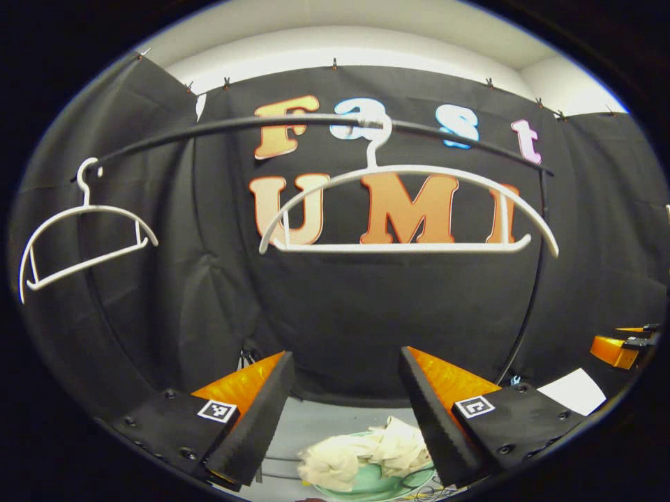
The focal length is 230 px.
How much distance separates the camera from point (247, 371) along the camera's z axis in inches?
4.17

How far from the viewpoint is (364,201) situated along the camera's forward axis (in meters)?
0.750

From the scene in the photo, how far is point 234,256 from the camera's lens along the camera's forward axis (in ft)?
2.987

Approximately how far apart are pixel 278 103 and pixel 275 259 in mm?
773

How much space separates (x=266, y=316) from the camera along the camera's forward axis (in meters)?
0.965

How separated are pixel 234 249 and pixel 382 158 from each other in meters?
0.734

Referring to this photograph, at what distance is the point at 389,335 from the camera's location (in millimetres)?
869

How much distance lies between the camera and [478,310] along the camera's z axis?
29.74 inches

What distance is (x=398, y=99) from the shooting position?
0.666 metres

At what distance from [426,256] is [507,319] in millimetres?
527

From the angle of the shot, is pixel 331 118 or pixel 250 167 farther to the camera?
pixel 250 167

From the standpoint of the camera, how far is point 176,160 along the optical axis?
68.8cm

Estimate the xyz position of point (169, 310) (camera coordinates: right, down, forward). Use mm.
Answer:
(-648, 260, 668)

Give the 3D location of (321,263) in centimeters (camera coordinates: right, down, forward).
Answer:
(-5.1, 5.5, 83.8)

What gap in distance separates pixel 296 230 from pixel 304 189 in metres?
0.169

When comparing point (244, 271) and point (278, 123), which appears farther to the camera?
point (244, 271)

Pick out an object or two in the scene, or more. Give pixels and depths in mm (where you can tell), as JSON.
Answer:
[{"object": "black rail", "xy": [232, 127], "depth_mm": 200}, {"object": "white hanger", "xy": [405, 209]}, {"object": "cream clothes", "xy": [363, 452]}, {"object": "green laundry hamper", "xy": [378, 482]}]
